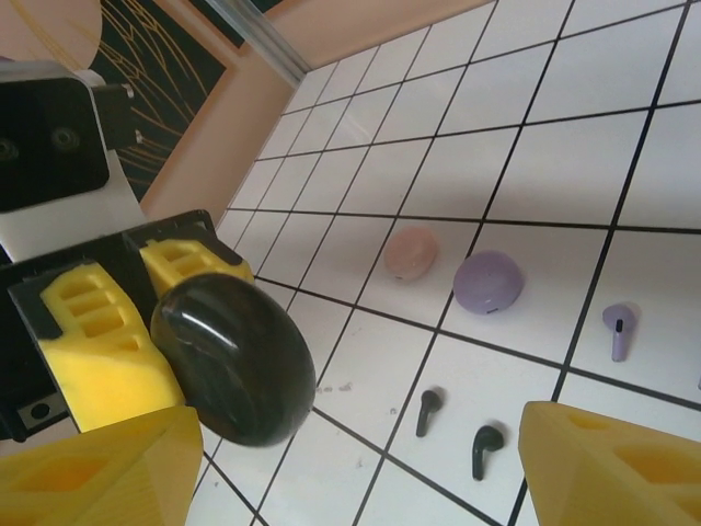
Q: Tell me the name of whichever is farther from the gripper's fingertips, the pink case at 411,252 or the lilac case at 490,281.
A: the pink case
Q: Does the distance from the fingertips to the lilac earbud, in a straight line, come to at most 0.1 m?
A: no
